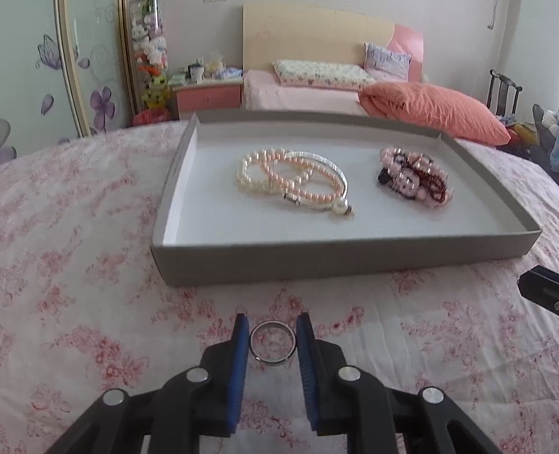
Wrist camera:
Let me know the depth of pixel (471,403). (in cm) About 10.5 cm.
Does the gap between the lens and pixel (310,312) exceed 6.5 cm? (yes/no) yes
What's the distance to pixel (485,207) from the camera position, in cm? Its depth is about 24.9 cm.
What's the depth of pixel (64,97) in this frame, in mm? It's about 946 mm away.
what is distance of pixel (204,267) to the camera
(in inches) That's 5.8 in.
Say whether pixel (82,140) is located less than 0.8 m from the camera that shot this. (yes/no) yes
